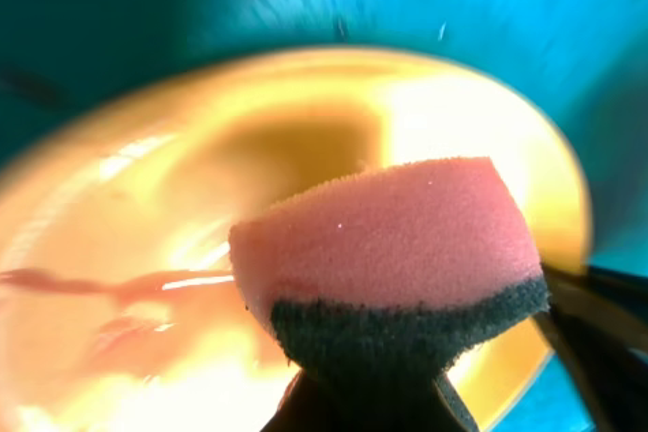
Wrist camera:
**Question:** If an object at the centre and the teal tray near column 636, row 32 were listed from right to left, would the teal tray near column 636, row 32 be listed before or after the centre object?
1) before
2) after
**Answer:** 1

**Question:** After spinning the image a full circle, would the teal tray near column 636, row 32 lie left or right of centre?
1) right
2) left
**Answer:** 1

